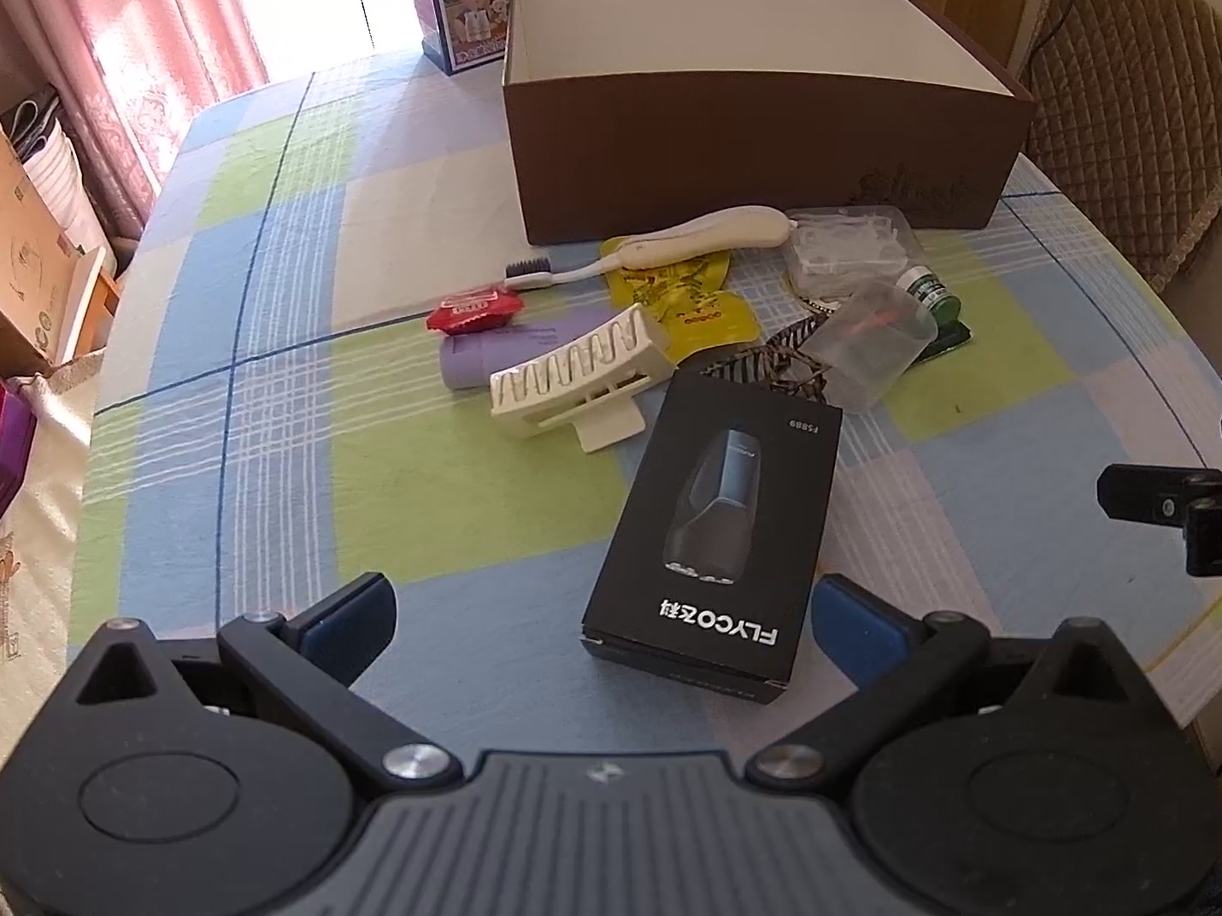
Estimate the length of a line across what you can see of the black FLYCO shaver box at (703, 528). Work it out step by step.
Real size ≈ 7.7 cm
Edges: (625, 507), (815, 559)
Size in pixels = √((815 − 625)² + (559 − 507)²) = 197 px
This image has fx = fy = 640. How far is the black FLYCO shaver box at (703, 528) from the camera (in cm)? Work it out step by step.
Depth = focal length × real size / size in pixels = 640 × 7.7 / 197 = 25.0 cm
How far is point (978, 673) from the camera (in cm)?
8.0
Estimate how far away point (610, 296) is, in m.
0.376
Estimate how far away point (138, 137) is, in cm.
115.0
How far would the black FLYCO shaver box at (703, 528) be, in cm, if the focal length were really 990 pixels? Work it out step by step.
Depth = focal length × real size / size in pixels = 990 × 7.7 / 197 = 38.7 cm
